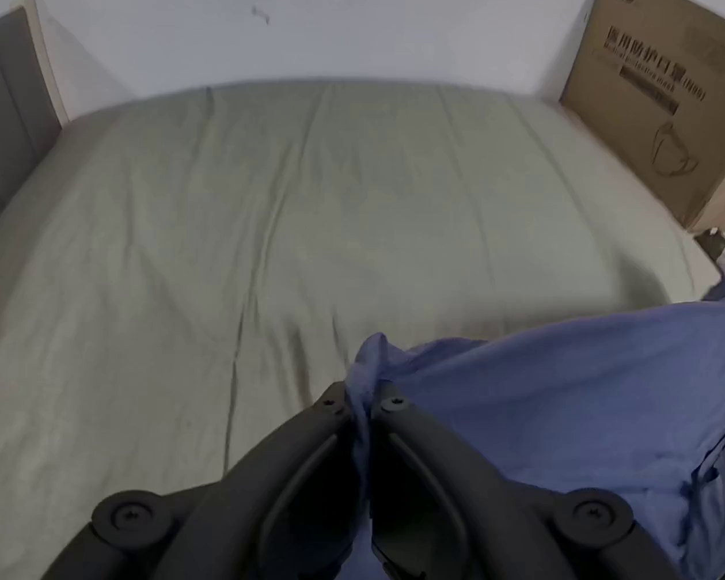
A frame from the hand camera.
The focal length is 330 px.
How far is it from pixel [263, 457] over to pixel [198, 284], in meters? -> The distance is about 0.312 meters.
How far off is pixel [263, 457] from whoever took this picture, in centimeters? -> About 7.2 centimeters.
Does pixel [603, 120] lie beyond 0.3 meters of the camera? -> yes
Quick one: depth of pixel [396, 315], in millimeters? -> 340 millimeters or so.
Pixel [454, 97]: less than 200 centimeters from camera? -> yes
